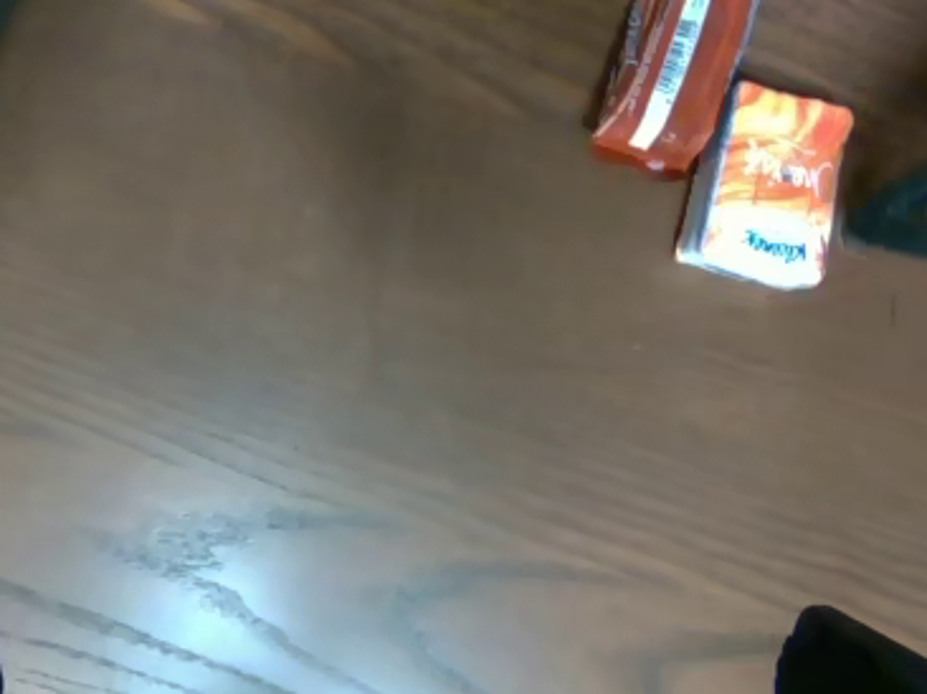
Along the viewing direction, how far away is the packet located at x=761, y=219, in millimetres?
333 millimetres
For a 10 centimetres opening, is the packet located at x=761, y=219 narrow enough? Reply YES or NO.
YES
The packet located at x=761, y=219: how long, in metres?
0.075 metres
